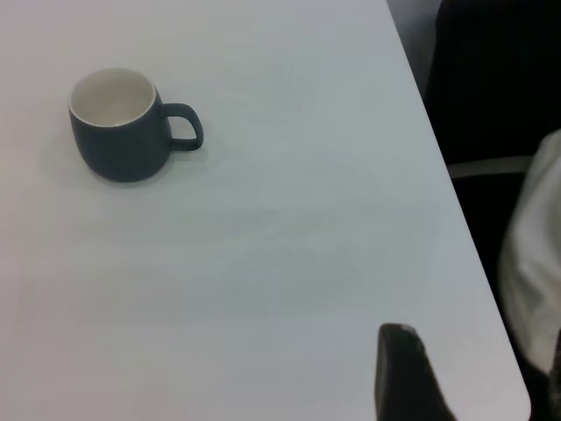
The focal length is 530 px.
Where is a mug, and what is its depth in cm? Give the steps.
Position in the image: (125, 142)
Edge pixels: (101, 70), (159, 169)
Size in pixels = sqrt((159 - 101)^2 + (169 - 70)^2) = 115 px
True size: about 11.5 cm
Depth = focal length * true size / size in pixels = 530 * 11.5 / 115 = 53.0 cm
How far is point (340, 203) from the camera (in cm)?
57.0
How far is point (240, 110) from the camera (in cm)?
63.2
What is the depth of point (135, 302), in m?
0.498
